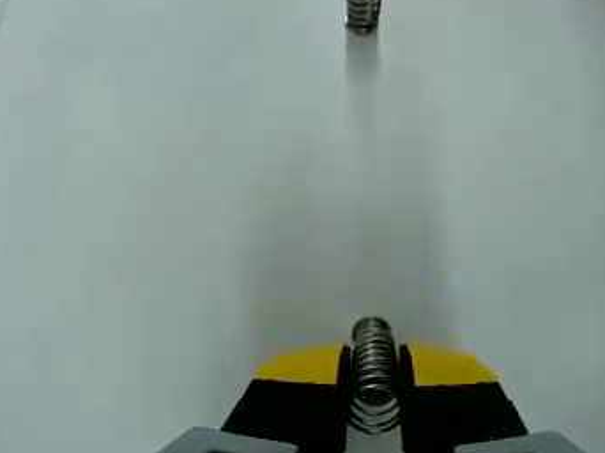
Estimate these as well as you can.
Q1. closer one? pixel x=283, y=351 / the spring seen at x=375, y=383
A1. the spring seen at x=375, y=383

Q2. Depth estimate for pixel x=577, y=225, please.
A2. around 0.145 m

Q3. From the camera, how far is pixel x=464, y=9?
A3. around 0.156 m

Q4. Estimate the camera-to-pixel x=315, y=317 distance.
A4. around 0.162 m

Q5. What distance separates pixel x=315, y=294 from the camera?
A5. around 0.162 m

